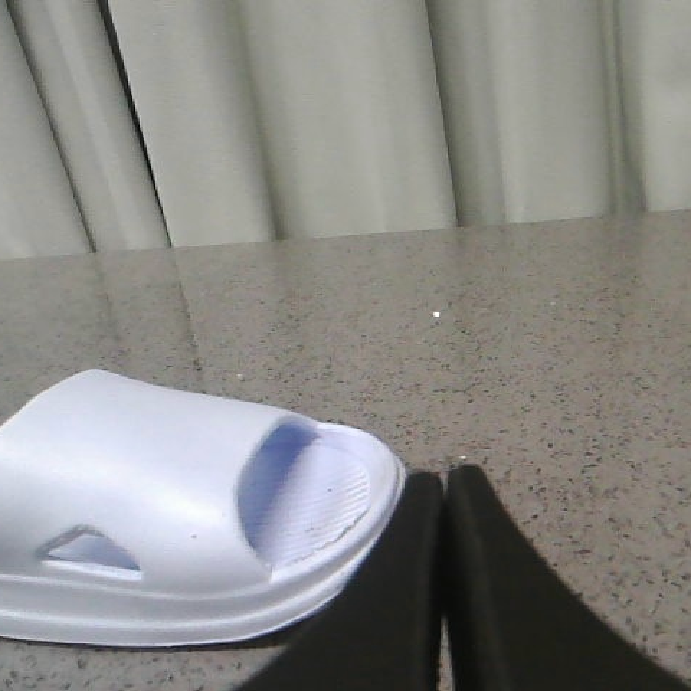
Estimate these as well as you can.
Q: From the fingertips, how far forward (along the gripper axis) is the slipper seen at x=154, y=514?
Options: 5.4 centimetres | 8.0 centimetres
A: 8.0 centimetres
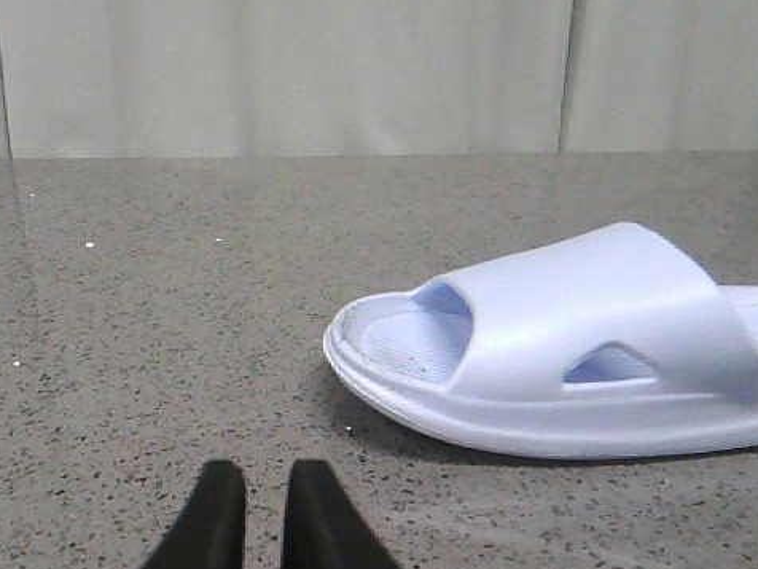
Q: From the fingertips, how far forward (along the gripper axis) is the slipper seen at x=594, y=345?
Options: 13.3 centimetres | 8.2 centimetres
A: 13.3 centimetres
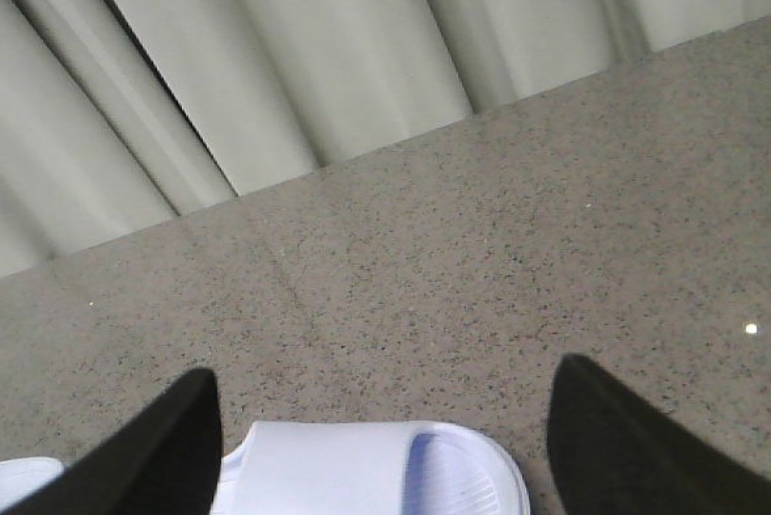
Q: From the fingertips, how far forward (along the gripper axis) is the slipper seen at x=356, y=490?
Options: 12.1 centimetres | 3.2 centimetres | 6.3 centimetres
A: 12.1 centimetres
